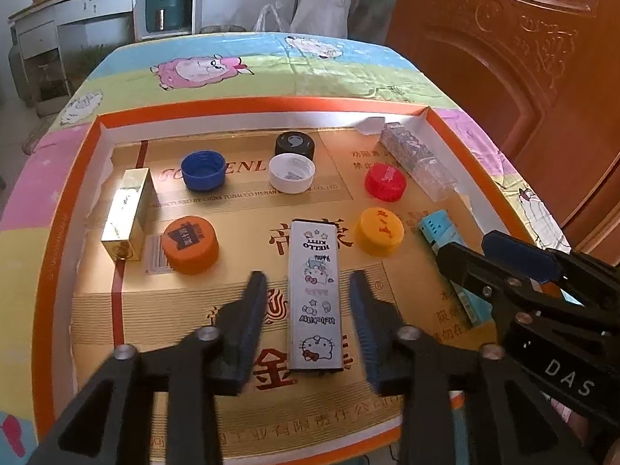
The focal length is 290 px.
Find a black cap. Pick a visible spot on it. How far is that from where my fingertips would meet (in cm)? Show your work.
Where the fingertips would meet: at (310, 279), depth ≈ 13.1 cm
Black cap: at (298, 143), depth ≈ 20.8 cm
Forward = object depth − fingertip depth = 20.8 − 13.1 = 7.7 cm
Right of the fingertips ≈ -0.8 cm
Down from the fingertips ≈ -8.1 cm
Straight-line distance = √(forward² + right² + down²) = √(7.7² + (-0.8)² + (-8.1)²) = 11.2 cm
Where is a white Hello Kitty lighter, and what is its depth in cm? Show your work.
Position in the image: (314, 267)
Opposite edges: (289, 294), (339, 294)
Size in pixels = 339 − 289 = 50 px
True size ≈ 2.4 cm
Distance = focal length × true size / size in pixels = 290 × 2.4 / 50 = 13.9 cm
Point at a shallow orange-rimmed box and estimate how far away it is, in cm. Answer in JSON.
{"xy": [146, 124], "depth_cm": 19.1}
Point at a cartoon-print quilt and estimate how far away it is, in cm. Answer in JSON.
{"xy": [218, 65], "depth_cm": 32.0}
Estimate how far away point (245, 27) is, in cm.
160.0
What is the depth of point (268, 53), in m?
0.36
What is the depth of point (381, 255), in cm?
16.5
